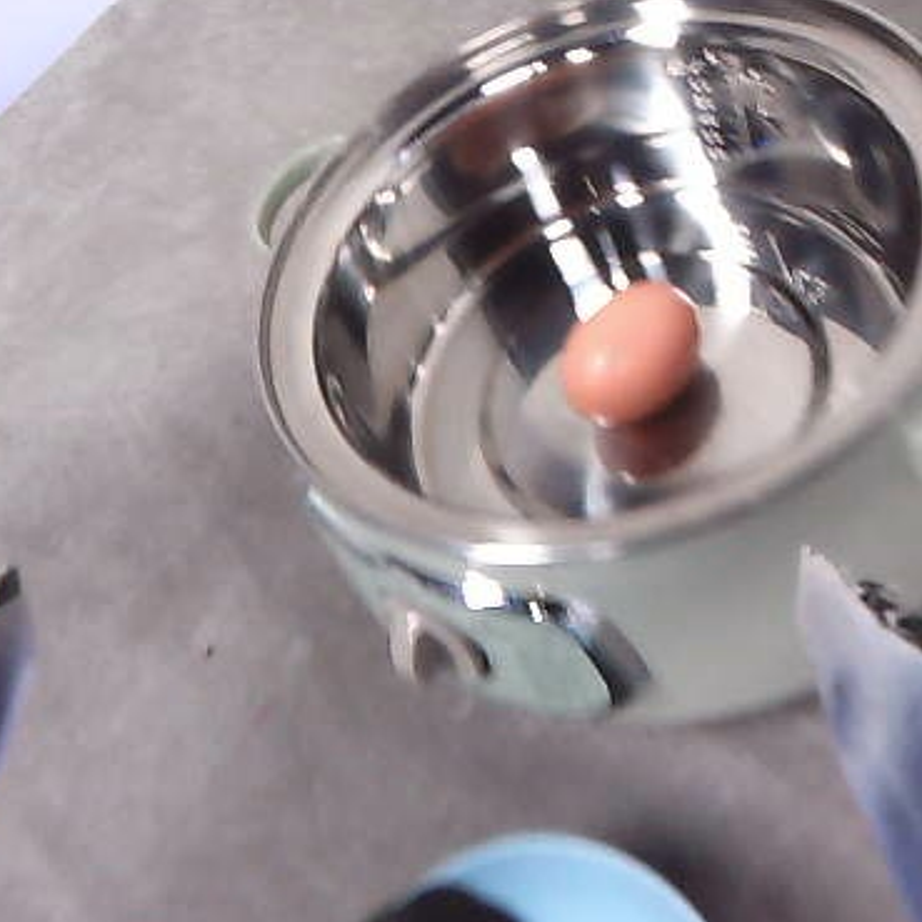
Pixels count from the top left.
Which vertical edge of the frame is the closest one to the pot @ (748, 146), right or left?
Answer: right
If the brown egg @ (633, 358) were shoved to the right across the picture, would it head toward the middle or the edge?
Answer: the edge
Which way, left or right, is the wrong direction to pan the camera to centre the pot @ (748, 146)?
Answer: left
A hand reaching in from which edge of the photo is more likely to knock the blue plate @ (603, 920), left or right?
Answer: right
Rotate the picture 90 degrees anticlockwise: which edge, top or bottom, is the brown egg @ (633, 358) now closer to?
Answer: top
